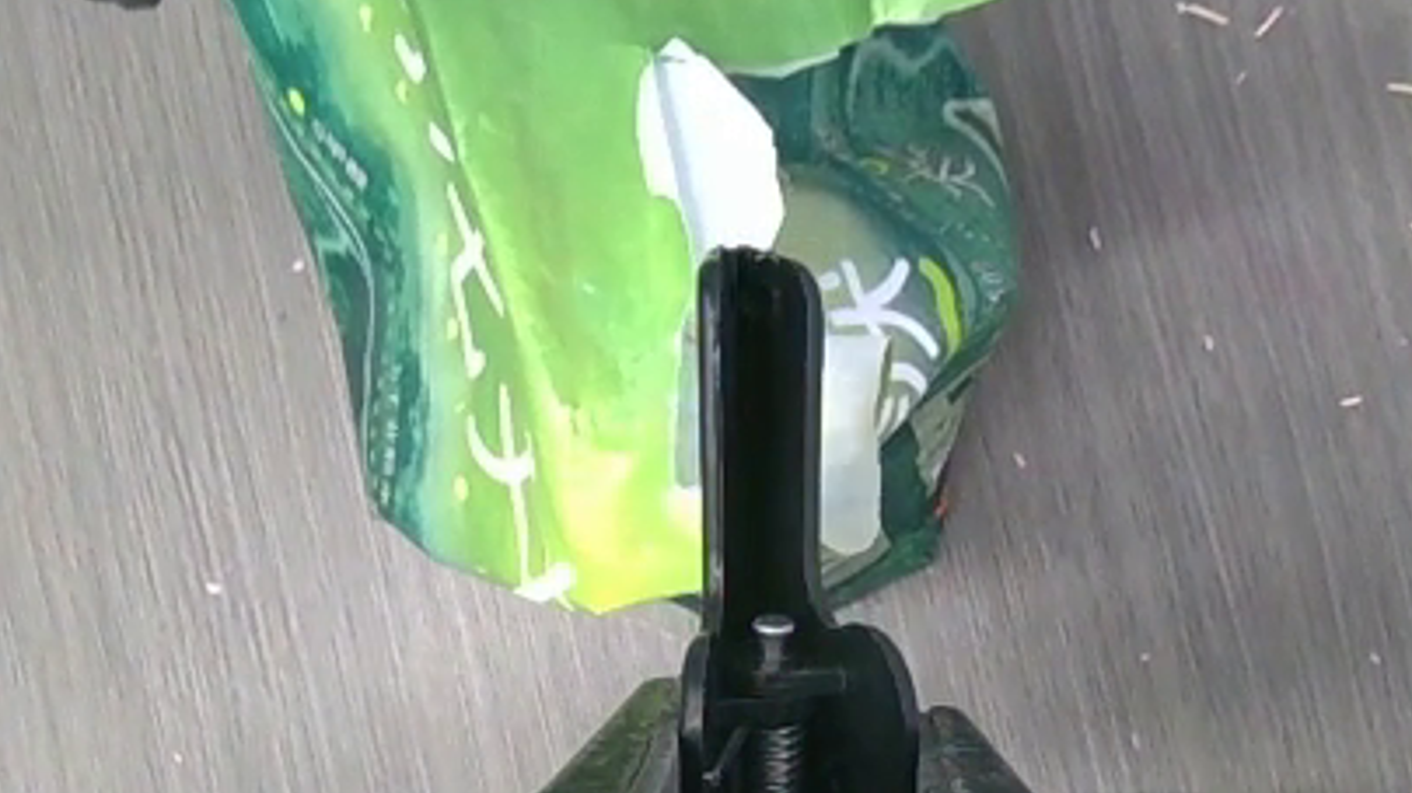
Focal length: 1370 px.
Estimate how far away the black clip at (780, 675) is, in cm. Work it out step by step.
Real span: about 2.2 cm
Endpoints: (683, 675), (906, 675)
Span in pixels = 906 - 683 = 223 px
Depth = focal length * real span / span in pixels = 1370 * 2.2 / 223 = 13.5 cm
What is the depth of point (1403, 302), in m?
0.350
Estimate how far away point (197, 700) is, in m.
0.389
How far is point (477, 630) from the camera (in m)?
0.379
